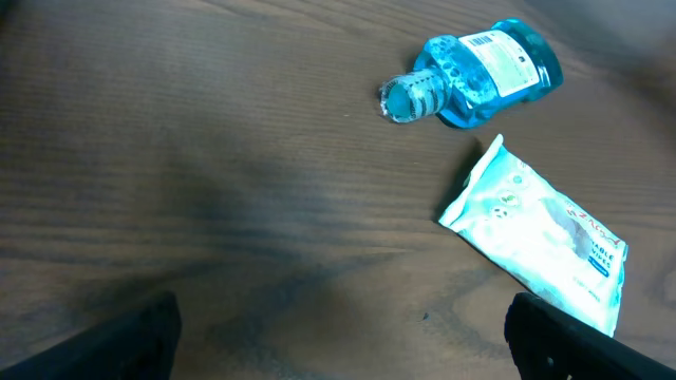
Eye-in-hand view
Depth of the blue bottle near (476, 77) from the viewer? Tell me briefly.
From the lens, the blue bottle near (476, 77) is about 243 mm away.

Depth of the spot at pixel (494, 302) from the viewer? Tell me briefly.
From the lens, the spot at pixel (494, 302) is about 212 mm away.

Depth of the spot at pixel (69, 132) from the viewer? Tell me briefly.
From the lens, the spot at pixel (69, 132) is about 171 mm away.

